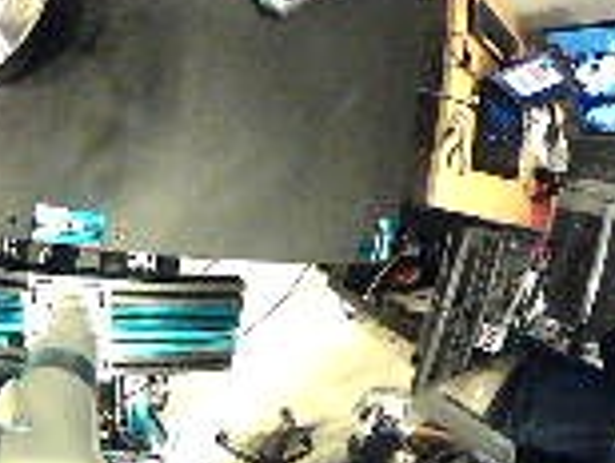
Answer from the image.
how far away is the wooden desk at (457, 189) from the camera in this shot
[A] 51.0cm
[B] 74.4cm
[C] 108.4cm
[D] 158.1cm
B
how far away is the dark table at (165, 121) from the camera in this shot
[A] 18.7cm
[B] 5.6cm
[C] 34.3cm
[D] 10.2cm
C
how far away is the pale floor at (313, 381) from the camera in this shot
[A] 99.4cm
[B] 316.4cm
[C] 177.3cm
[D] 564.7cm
C
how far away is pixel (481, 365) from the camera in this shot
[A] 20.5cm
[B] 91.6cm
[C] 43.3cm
B
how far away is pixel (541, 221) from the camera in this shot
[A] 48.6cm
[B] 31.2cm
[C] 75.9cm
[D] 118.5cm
D
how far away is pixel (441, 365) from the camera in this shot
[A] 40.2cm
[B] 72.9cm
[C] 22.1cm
B
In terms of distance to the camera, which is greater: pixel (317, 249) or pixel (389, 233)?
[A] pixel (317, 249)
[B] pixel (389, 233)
B
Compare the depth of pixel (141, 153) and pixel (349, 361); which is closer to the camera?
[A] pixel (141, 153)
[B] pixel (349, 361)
A
